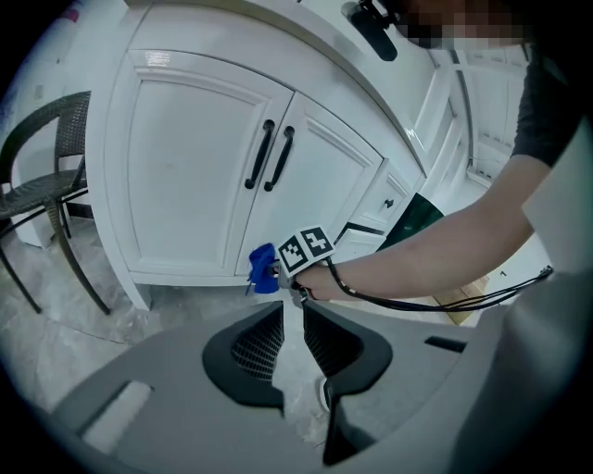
Prompt: Distance of the spot at <320, 311> relative to the spot at <266, 337>?
Options: 7.2 centimeters | 4.1 centimeters
Response: 4.1 centimeters

Prompt: Distance of the spot at <210, 159> relative to the spot at <248, 313>?
Options: 24.0 centimeters | 13.0 centimeters
Response: 24.0 centimeters

Prompt: Distance of the spot at <315, 203> relative to the spot at <224, 182>?
Options: 21.1 centimeters | 13.5 centimeters | 8.6 centimeters
Response: 21.1 centimeters

Prompt: Which sits further from the lens, the spot at <315, 203> or the spot at <251, 184>?
Options: the spot at <251, 184> | the spot at <315, 203>
Response: the spot at <315, 203>

